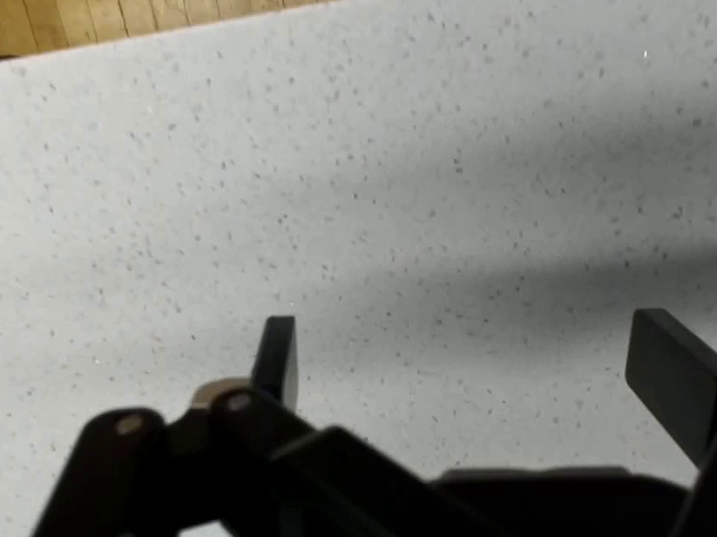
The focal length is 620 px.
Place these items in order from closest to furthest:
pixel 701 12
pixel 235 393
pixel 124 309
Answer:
1. pixel 235 393
2. pixel 701 12
3. pixel 124 309

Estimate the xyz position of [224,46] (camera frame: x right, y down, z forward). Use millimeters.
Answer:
(-58, -96, 269)

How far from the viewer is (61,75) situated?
277mm

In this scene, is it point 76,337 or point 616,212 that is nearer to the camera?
point 616,212

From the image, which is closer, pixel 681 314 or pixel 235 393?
pixel 235 393

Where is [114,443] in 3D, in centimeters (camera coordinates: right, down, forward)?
(-4.1, 2.9, 10.2)

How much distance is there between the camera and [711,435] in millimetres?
128

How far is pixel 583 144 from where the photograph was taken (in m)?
0.275

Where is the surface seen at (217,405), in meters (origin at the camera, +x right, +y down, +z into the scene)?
(-0.026, 0.025, 0.114)

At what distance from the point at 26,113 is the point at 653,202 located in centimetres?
28.8

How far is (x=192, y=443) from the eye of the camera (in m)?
0.112

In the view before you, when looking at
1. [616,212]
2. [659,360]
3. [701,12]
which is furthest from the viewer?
[616,212]

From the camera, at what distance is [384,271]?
30.3 centimetres

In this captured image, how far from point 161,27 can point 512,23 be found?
3.255ft

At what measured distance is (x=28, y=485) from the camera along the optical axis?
1.189 ft

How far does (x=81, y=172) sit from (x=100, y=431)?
0.220 meters

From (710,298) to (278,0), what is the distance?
0.953m

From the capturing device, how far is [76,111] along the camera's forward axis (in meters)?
0.282

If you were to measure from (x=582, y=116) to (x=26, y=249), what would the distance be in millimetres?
272

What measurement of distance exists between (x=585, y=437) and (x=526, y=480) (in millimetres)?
252

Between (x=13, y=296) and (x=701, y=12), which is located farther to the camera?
(x=13, y=296)

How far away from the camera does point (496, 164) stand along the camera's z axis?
281mm

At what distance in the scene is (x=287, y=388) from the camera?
0.132 metres
